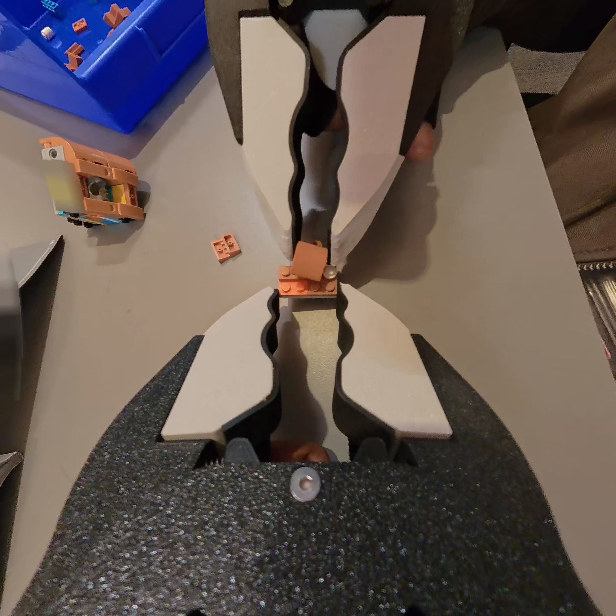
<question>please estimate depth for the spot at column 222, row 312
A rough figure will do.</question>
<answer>17 cm</answer>
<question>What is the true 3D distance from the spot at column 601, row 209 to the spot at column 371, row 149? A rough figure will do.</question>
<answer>16 cm</answer>
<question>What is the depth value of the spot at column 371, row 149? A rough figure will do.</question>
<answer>10 cm</answer>
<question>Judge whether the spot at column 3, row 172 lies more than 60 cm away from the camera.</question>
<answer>nope</answer>
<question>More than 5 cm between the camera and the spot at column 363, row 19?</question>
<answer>yep</answer>
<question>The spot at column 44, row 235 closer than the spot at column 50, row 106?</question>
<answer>yep</answer>
